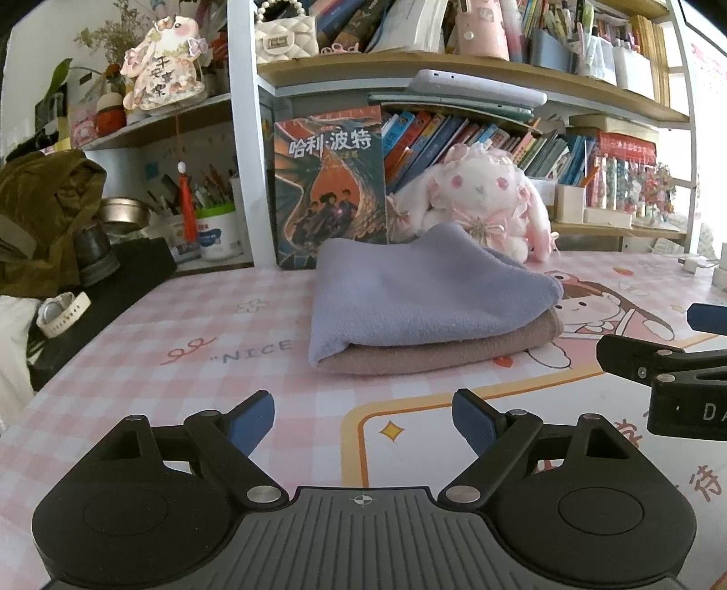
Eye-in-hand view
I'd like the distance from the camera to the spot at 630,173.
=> It's roughly 51.8 cm from the lens.
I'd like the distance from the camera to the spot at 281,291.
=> It's roughly 42.5 cm from the lens.
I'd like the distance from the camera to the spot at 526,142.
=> It's roughly 53.6 cm from the lens.
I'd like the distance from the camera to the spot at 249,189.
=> It's roughly 48.0 cm from the lens.
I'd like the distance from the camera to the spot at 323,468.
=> It's roughly 17.4 cm from the lens.
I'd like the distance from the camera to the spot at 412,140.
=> It's roughly 53.7 cm from the lens.
